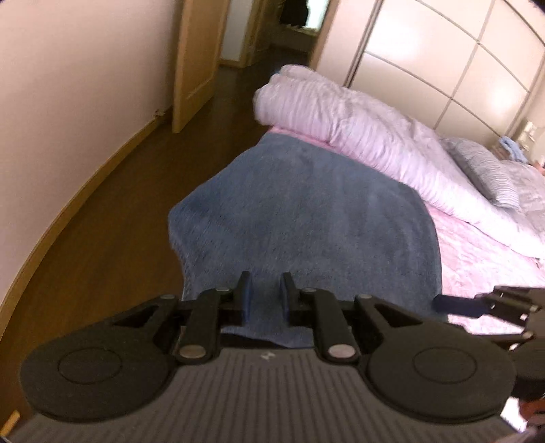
Operator: What depth does the camera see the spot at [395, 200] at, in inches? No need to be exact.
Robot: about 11 in
Operator: What's the distance from my viewpoint to the dark wooden floor near [112, 218], in inches? No need to be exact.
Robot: about 39 in
Operator: Locate a rolled pale-lilac duvet with one point.
Robot: [357, 129]
Operator: Judging from the image, how far is the fuzzy slate-blue cloth near [306, 218] from the spot at [480, 234], in inches? No need to be exact.
Robot: about 38 in
Operator: Depth to the spot at [205, 247], please. Measure in inches. No need to be exact.
Robot: about 7 in
